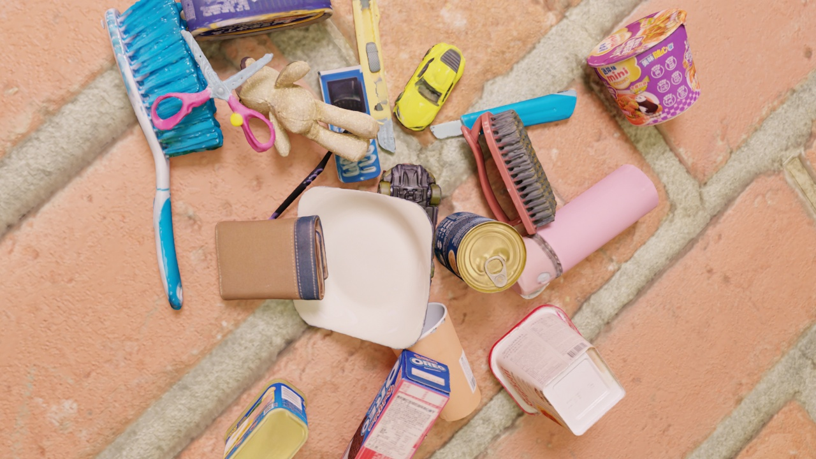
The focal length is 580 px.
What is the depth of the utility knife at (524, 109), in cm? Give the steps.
Edges: (433, 134), (576, 102)
True size parallel to the image plane ≈ 17.2 cm
Apparent size = √((576 − 433)² + (134 − 102)²) = 147 px
Depth = focal length × true size / apparent size = 580 × 17.2 / 147 = 67.9 cm
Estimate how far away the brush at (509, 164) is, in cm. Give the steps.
Edges: (482, 113), (535, 233)
True size parallel to the image plane ≈ 15.0 cm
Apparent size = √((535 − 482)² + (233 − 113)²) = 131 px
Depth = focal length × true size / apparent size = 580 × 15.0 / 131 = 66.4 cm
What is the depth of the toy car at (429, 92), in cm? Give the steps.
Edges: (455, 46), (403, 126)
True size parallel to the image plane ≈ 10.7 cm
Apparent size = √((455 − 403)² + (126 − 46)²) = 95 px
Depth = focal length × true size / apparent size = 580 × 10.7 / 95 = 65.3 cm
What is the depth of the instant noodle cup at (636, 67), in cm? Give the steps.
Edges: (587, 63), (686, 13)
True size parallel to the image plane ≈ 12.9 cm
Apparent size = √((686 − 587)² + (63 − 13)²) = 111 px
Depth = focal length × true size / apparent size = 580 × 12.9 / 111 = 67.4 cm
